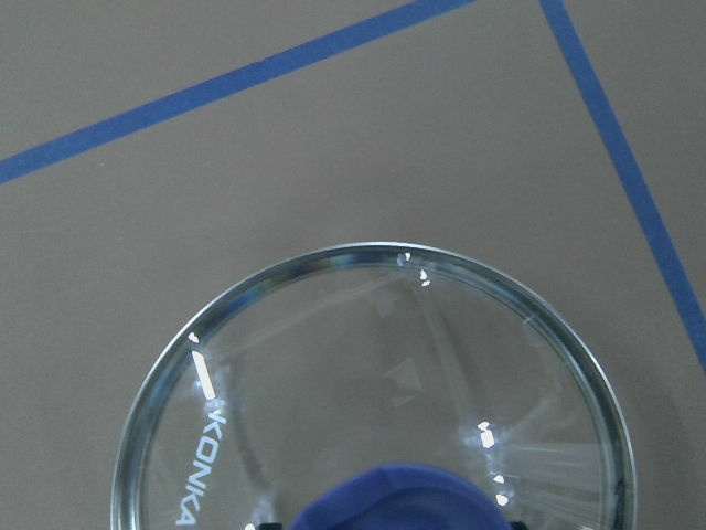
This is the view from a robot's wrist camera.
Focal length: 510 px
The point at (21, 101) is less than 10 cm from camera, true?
no

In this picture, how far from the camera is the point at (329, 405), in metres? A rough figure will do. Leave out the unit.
0.21

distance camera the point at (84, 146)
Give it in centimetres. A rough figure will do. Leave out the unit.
23

